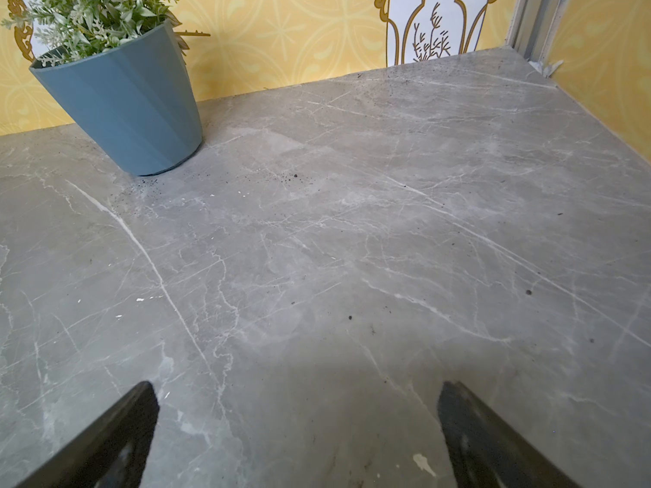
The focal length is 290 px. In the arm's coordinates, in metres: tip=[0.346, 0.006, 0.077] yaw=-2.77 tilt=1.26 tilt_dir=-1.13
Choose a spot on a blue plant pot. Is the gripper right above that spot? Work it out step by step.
Blue plant pot: at (128, 109)
Spot straight below the gripper: (323, 450)
Offset right in the image ≈ -0.166 m
Offset up in the image ≈ 0.247 m
Image right, in the arm's axes = (cos(yaw), sin(yaw)) = (cos(-2.77), sin(-2.77)) = (-0.932, -0.363)
Image up, in the arm's axes = (-sin(yaw), cos(yaw)) = (0.363, -0.932)
Move = offset right · image right + offset up · image up = -0.166 · (-0.932, -0.363) + 0.247 · (0.363, -0.932) = (0.244, -0.170) m
Target = tip + move = (0.346, 0.006) + (0.244, -0.170) = (0.590, -0.164) m
Length of the move = √(0.244² + (-0.170)²) = 0.297 m
Lined up (within 0.02 m)? 0.297 ≥ 0.02, so no
